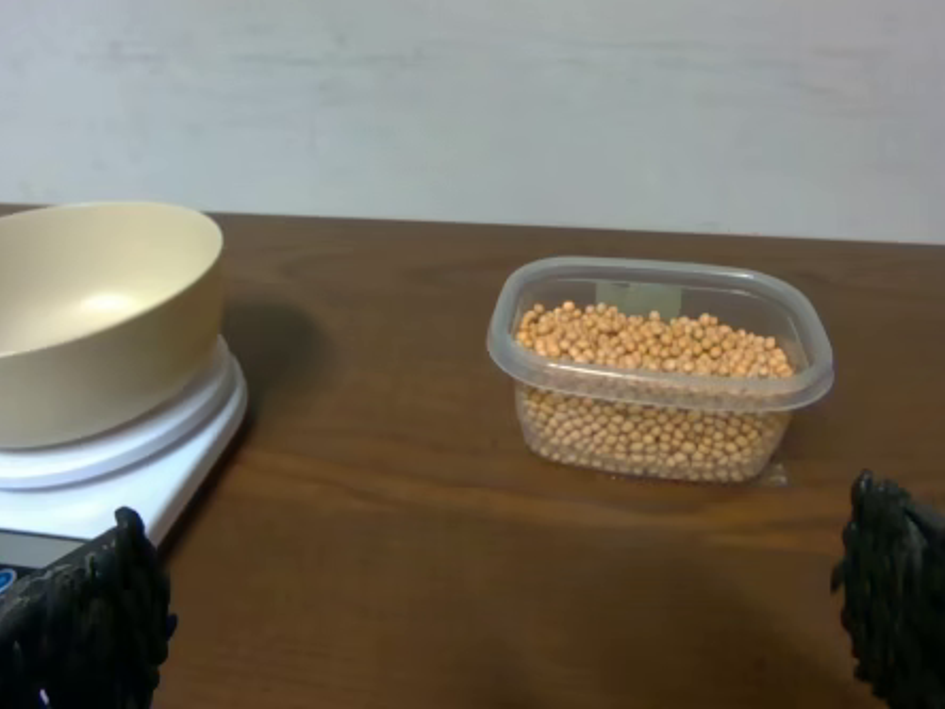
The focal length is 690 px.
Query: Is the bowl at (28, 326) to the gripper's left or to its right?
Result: Left.
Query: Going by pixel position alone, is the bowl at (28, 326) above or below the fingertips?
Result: Above.
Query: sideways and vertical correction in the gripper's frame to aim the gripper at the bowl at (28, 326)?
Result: Left: 26 centimeters, then down: 9 centimeters.
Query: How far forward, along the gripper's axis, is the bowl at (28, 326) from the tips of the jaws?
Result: 28 centimeters.
